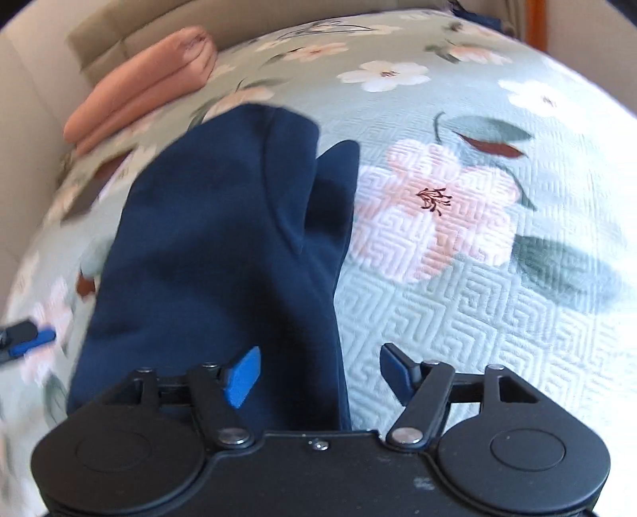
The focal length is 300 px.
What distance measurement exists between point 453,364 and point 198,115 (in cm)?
71.1

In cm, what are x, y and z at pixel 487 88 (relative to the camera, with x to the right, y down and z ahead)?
(30.1, -34.8, 39.4)

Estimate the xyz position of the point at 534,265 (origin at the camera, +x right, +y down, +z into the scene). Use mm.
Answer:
(198, -13, 226)

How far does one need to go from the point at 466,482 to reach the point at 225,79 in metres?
0.98

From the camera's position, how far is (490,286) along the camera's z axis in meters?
0.23

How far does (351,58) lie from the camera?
1.846 feet

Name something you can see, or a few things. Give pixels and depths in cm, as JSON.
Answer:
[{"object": "garment", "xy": [223, 247], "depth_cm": 22.5}]

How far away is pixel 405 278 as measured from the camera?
0.823 feet

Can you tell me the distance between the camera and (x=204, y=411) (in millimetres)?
63

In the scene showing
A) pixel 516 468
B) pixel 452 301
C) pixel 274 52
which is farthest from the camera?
pixel 274 52

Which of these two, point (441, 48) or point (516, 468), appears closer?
point (516, 468)

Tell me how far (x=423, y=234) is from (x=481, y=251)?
0.194 feet

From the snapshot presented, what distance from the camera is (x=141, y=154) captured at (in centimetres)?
55.8

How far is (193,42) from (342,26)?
1.856 ft

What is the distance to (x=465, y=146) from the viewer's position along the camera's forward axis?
321mm

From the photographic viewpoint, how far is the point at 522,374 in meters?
0.18

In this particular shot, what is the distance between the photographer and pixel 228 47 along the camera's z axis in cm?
100.3
